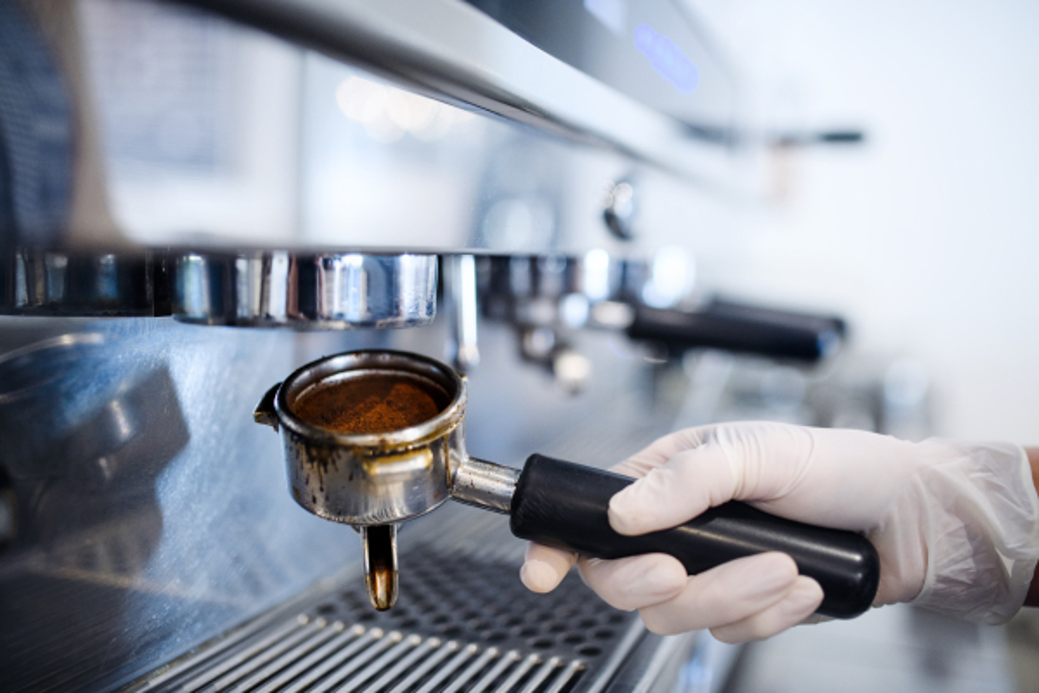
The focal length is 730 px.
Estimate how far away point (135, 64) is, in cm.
16.0
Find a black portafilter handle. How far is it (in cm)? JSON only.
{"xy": [696, 541], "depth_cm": 25.1}
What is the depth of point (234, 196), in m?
0.18
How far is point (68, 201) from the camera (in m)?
0.16
